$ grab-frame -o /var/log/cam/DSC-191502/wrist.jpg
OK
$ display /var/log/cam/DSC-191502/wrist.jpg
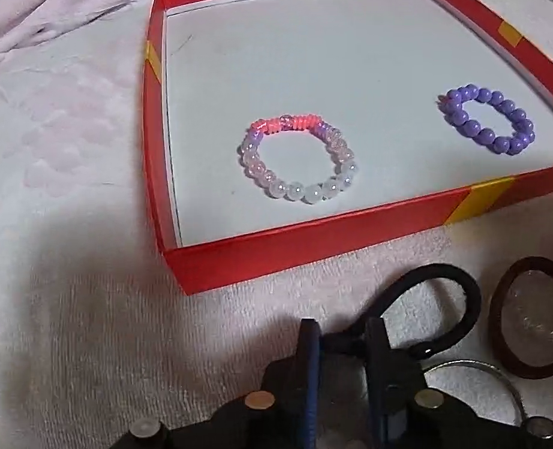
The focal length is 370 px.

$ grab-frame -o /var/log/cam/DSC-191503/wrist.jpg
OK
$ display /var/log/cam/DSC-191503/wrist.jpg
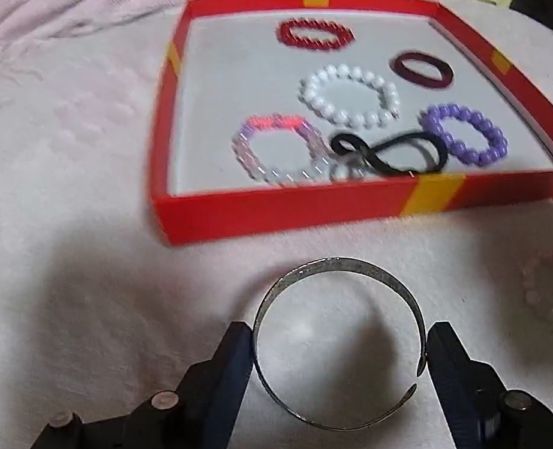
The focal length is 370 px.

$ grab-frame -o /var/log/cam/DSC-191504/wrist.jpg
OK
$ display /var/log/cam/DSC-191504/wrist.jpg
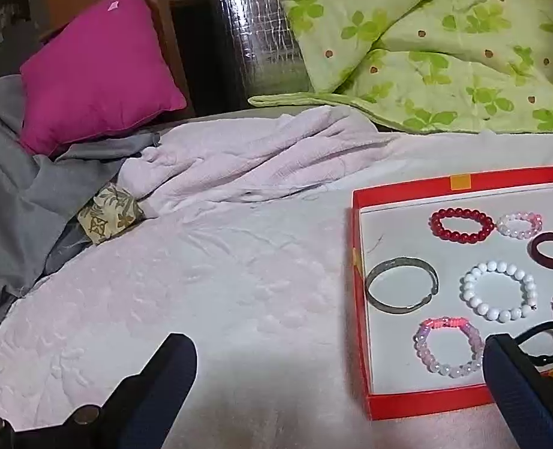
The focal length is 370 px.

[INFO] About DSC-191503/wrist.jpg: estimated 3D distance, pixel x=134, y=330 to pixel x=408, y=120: 7.7 inches
